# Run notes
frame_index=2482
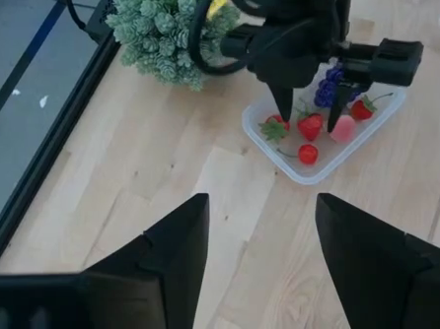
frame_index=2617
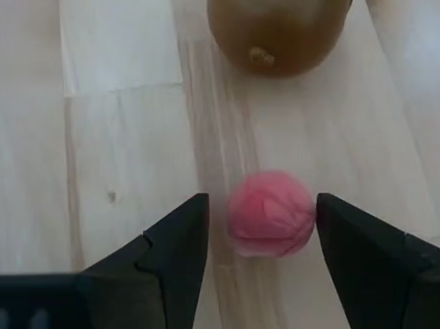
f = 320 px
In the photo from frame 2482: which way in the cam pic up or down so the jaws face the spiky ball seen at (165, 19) up
